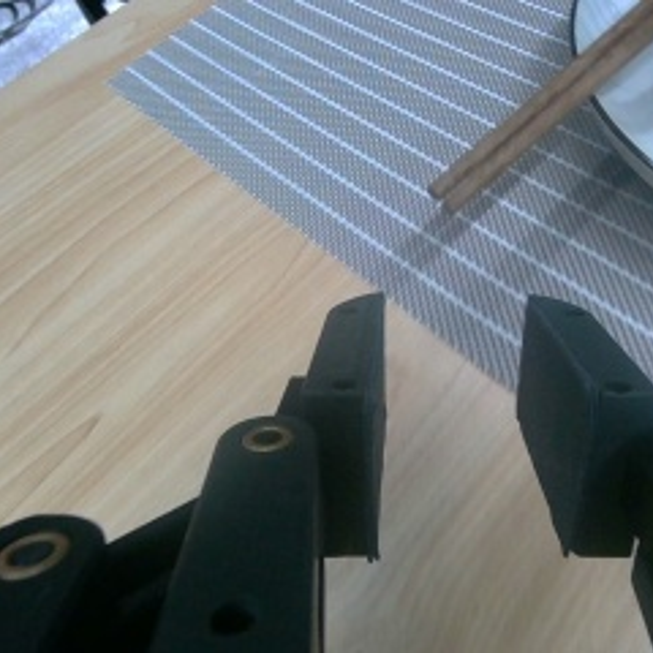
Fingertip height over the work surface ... 5.2 cm
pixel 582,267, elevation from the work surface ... 0.0 cm
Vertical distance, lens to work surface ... 15.5 cm
